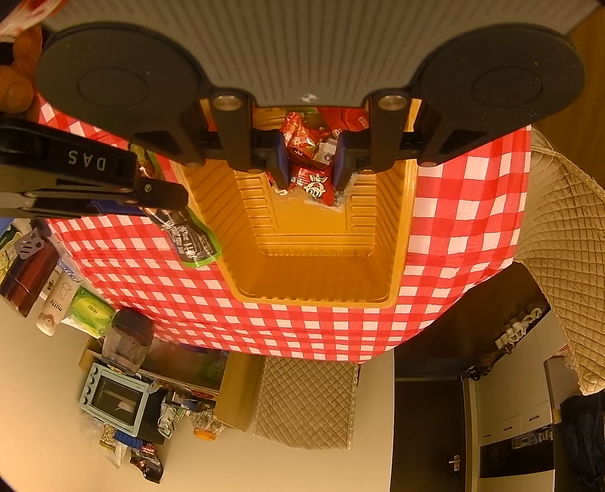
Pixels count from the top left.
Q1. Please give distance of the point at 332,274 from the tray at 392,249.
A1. Roughly 10.8 cm

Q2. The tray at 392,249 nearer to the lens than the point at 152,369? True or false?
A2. True

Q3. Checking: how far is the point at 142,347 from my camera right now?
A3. Roughly 61.0 cm

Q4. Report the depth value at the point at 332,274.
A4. Roughly 37.1 cm

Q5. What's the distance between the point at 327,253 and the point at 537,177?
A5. Roughly 65.1 cm

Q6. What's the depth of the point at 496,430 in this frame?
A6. Roughly 180.1 cm

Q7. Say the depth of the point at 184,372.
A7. Roughly 140.5 cm

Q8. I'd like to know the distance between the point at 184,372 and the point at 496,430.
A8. Roughly 266.7 cm

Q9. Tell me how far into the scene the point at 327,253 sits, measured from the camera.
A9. Roughly 38.3 cm

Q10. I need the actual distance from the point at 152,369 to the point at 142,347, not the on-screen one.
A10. Roughly 83.4 cm

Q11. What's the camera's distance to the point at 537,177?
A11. Roughly 55.9 cm

